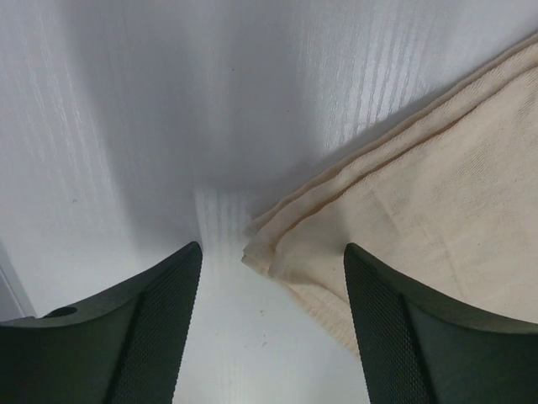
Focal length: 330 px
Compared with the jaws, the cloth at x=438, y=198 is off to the right.
